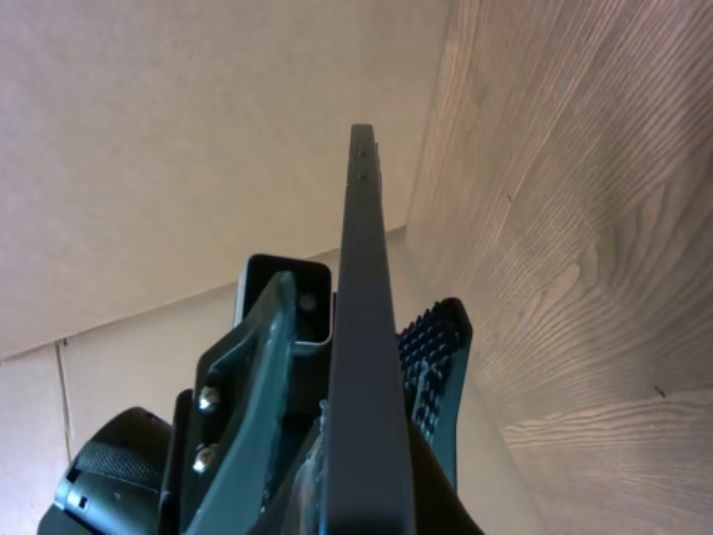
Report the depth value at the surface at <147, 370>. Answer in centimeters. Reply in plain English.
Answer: Its depth is about 80.6 centimetres.
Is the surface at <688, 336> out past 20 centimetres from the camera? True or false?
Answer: true
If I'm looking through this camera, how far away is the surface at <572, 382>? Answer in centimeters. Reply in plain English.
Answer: The surface at <572, 382> sits about 49.2 centimetres away.
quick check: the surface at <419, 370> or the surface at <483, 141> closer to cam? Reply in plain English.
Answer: Going with the surface at <419, 370>.
